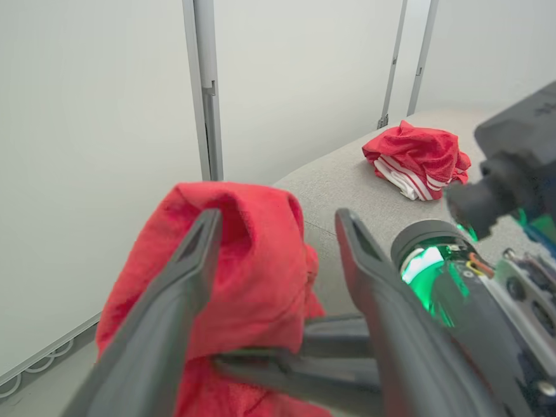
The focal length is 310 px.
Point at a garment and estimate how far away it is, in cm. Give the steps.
Pixel: (414, 155)
Edge pixels: (386, 179), (457, 138)
Apparent size = √((457 − 386)² + (179 − 138)²) = 82 px
Real size ≈ 13.3 cm
Distance = focal length × real size ÷ apparent size = 310 × 13.3 ÷ 82 = 50.3 cm
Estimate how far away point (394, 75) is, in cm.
149.2
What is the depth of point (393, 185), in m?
0.562
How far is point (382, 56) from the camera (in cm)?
135.2
